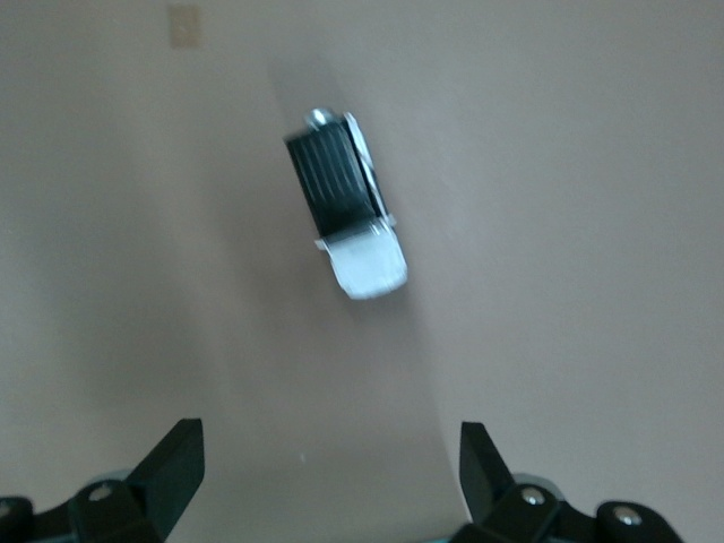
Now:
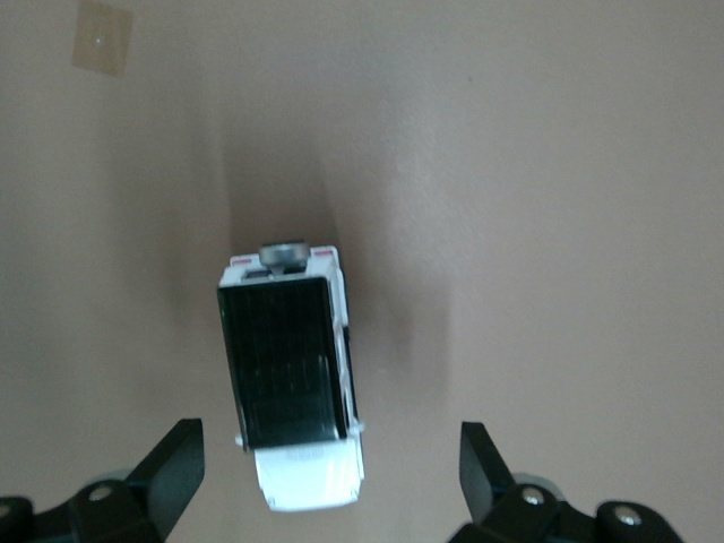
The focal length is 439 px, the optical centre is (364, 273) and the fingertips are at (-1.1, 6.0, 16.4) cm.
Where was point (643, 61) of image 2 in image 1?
out of view
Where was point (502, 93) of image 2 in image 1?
out of view
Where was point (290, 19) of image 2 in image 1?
out of view
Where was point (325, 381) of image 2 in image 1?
[361, 185]
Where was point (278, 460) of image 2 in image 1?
[345, 255]
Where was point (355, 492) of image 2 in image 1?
[403, 272]
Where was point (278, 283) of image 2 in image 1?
[318, 129]
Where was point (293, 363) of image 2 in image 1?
[339, 178]
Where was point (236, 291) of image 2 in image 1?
[295, 141]
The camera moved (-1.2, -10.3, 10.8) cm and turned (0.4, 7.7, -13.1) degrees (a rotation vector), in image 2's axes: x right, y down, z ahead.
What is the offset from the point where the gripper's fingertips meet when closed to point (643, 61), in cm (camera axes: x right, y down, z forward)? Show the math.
In image 1: out of view, so can't triangulate
Estimated depth ≈ 20.9 cm
Right of the camera ≈ 13.4 cm
Down from the camera ≈ -10.2 cm
From the fingertips = (right, down, depth) - fingertips = (13.4, -10.2, 20.9) - (-1.1, 6.0, 16.4) = (14.5, -16.2, 4.5) cm
Between the fingers? no
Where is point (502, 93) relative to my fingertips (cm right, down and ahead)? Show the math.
In image 1: out of view, so can't triangulate
Estimated depth ≈ 20.9 cm
Right of the camera = (x - centre x) × depth / focal length = (502 - 364) × 20.9 / 439 = 6.6 cm
Down from the camera = (y - centre y) × depth / focal length = (93 - 273) × 20.9 / 439 = -8.6 cm
From the fingertips = (right, down, depth) - fingertips = (6.6, -8.6, 20.9) - (-1.1, 6.0, 16.4) = (7.7, -14.6, 4.5) cm
Between the fingers? no
